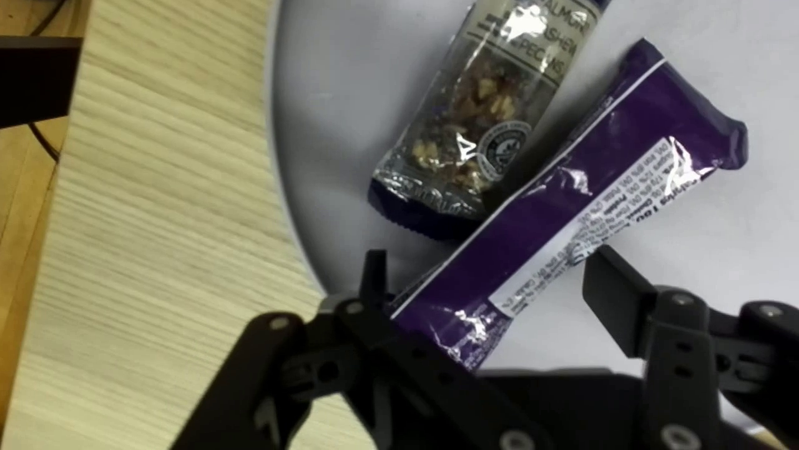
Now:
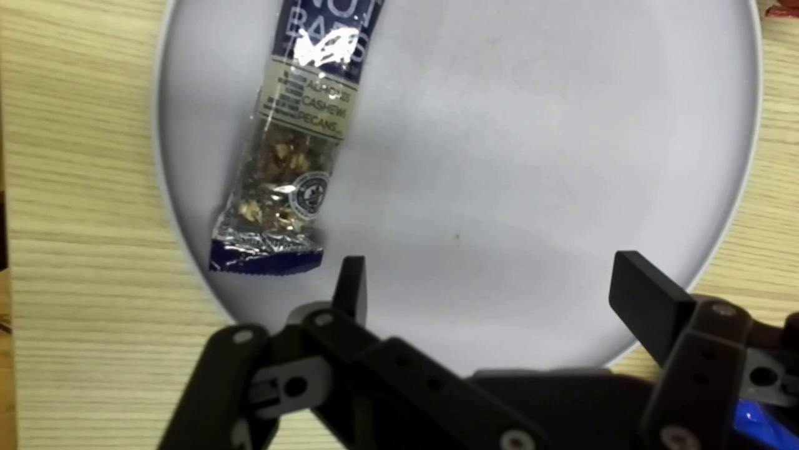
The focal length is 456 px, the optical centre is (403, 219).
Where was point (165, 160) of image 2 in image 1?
[282, 20]
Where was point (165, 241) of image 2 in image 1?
[249, 122]
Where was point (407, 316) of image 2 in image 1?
hidden
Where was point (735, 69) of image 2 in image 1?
out of view
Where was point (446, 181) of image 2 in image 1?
hidden
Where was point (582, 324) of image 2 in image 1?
hidden
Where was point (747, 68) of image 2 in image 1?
out of view
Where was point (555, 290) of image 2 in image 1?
hidden
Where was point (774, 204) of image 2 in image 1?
out of view
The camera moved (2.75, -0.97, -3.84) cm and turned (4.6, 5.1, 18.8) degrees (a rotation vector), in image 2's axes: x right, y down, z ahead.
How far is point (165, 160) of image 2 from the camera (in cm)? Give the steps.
In image 1: (282, 20)
Lens distortion: small
Without the rotation = (282, 20) rotated by (-4.6, -5.1, -18.8) degrees = (189, 112)
Disparity in y = 112 − 160 = -48 px
Pixels from centre = 112 − 219 = -107 px
Depth = (focal length × move down − pixels from centre × move ahead) ÷ disparity = (456 × (-0.97) − (-107) × (-3.84)) ÷ (-48) = (-442.32 − 410.88) ÷ (-48) = -853.2 ÷ (-48) = 17.8 cm
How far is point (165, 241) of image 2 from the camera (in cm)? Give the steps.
In image 1: (249, 122)
Lens distortion: small
Without the rotation = (249, 122) rotated by (-4.6, -5.1, -18.8) degrees = (187, 219)
Disparity in x = 187 − 165 = 22 px
Pixels from centre = 187 − 403 = -216 px
Depth = (focal length × move right − pixels from centre × move ahead) ÷ disparity = (456 × 2.75 − (-216) × (-3.84)) ÷ 22 = (1254 − 829.44) ÷ 22 = 424.56 ÷ 22 = 19.3 cm
